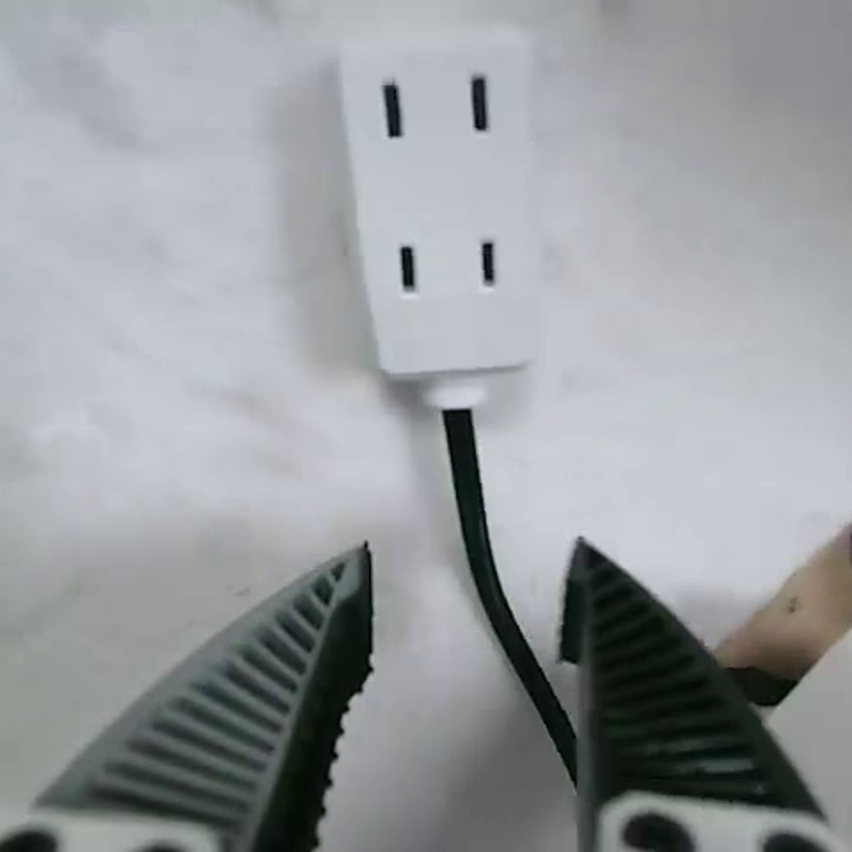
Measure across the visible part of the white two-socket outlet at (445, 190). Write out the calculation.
True size ≈ 5.4 cm
Edge pixels: (433, 37), (460, 373)
Size in pixels = sqrt((460 - 433)^2 + (373 - 37)^2) = 337 px
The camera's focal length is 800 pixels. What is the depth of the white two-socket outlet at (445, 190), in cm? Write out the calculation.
Depth = focal length * true size / size in pixels = 800 * 5.4 / 337 = 12.8 cm
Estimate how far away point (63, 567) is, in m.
0.166
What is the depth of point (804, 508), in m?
0.163
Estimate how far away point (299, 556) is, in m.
0.166
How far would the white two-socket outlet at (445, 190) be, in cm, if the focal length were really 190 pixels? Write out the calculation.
Depth = focal length * true size / size in pixels = 190 * 5.4 / 337 = 3.0 cm
